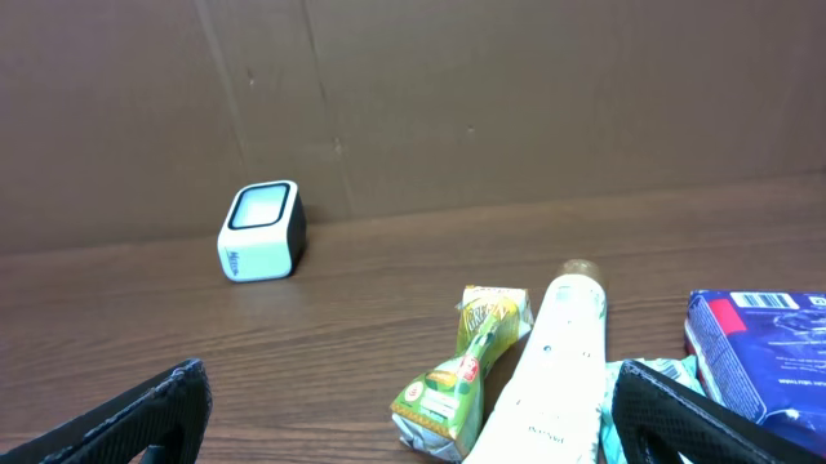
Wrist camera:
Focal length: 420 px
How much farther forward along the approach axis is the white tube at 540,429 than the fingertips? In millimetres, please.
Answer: About 107 millimetres
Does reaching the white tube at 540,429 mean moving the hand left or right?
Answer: Right
